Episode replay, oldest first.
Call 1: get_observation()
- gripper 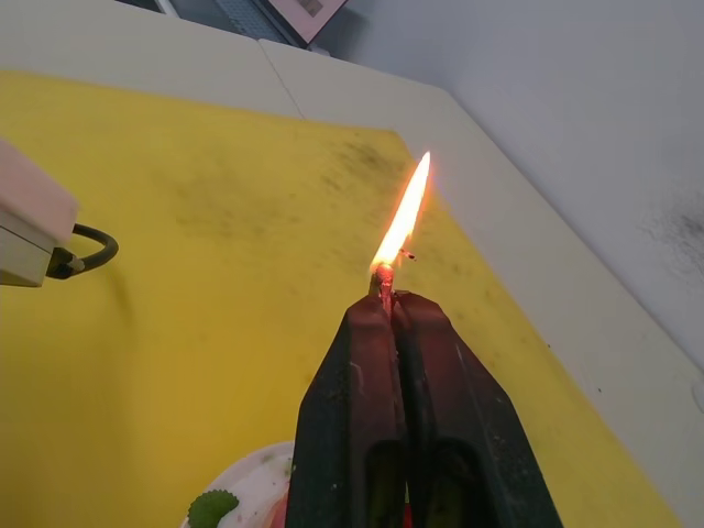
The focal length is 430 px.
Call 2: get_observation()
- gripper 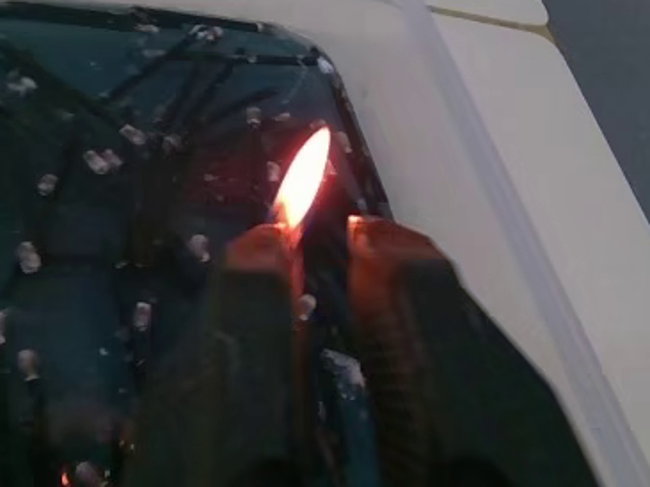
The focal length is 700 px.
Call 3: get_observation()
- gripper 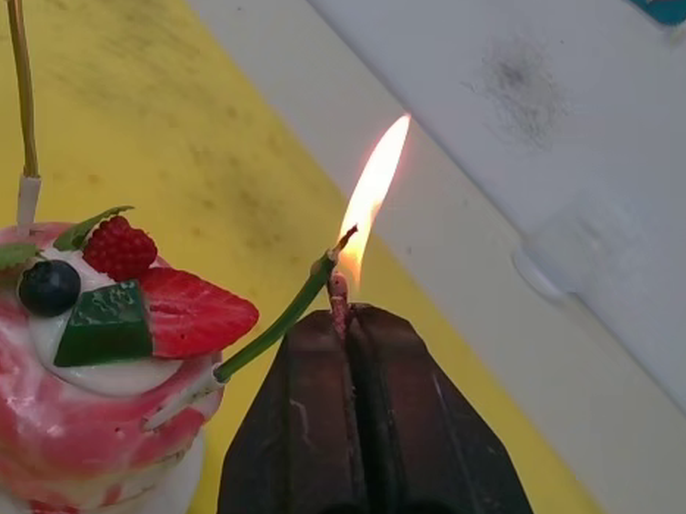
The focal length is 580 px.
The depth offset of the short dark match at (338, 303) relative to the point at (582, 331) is -475mm.
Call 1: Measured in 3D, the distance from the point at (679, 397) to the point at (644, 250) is 203mm.
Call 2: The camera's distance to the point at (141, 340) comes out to 148mm.
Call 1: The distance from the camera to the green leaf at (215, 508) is 171mm.
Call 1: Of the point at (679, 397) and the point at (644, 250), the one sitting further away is the point at (644, 250).
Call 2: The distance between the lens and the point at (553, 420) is 70mm.
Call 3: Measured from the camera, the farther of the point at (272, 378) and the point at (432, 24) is the point at (432, 24).
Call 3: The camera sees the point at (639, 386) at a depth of 574mm.
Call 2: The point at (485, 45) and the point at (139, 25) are 184mm apart.
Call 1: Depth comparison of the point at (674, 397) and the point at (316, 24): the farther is the point at (316, 24).
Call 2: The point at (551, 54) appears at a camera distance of 350mm.
